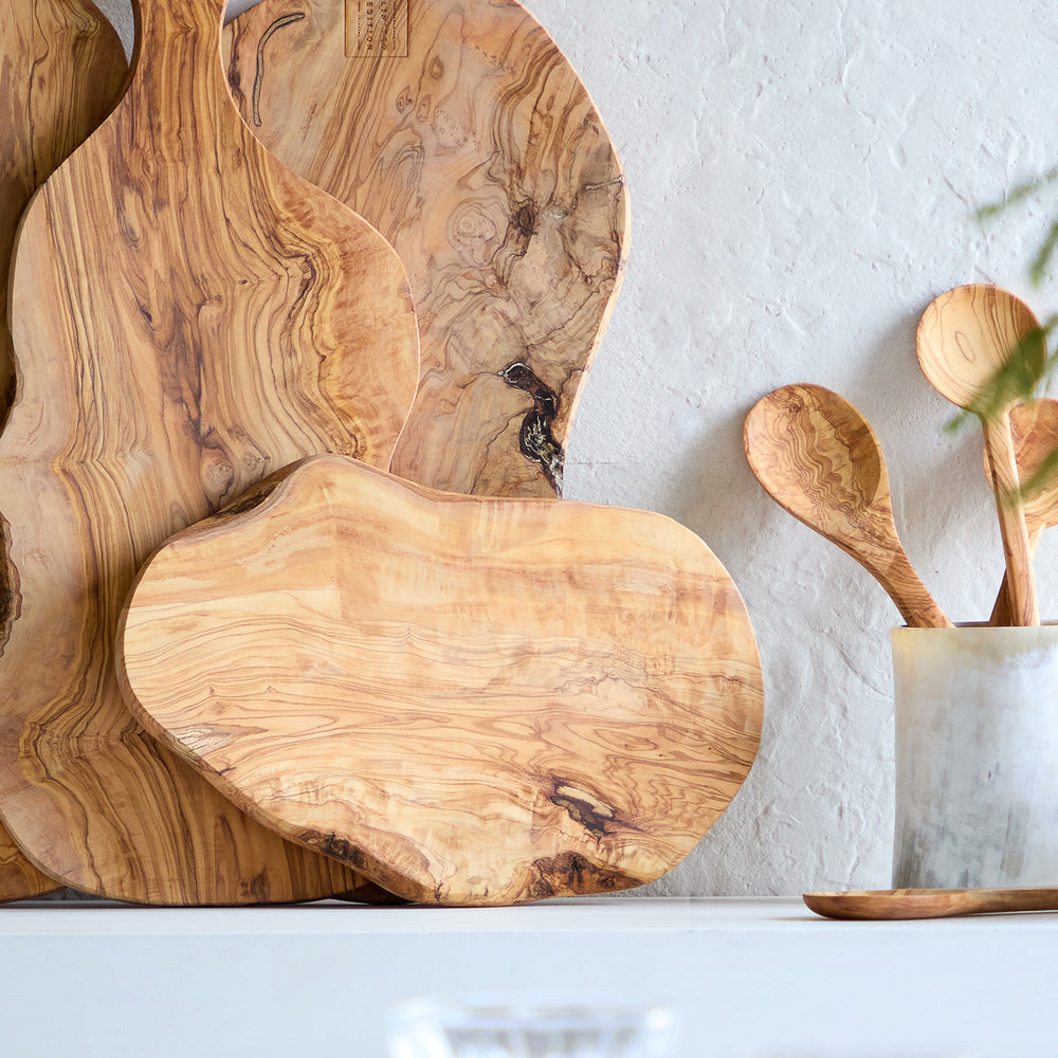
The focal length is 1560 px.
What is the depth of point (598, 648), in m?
0.694
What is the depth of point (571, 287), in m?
0.735
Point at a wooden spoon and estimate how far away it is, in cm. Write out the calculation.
Pixel: (968, 382)
Opposite edges: (965, 287), (1032, 623)
Apparent size = sqrt((1032 - 965)**2 + (623 - 287)**2) = 343 px
Real size ~ 16.5 cm
Depth = focal length * real size / apparent size = 1560 * 16.5 / 343 = 75.0 cm
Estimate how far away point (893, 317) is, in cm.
76.5
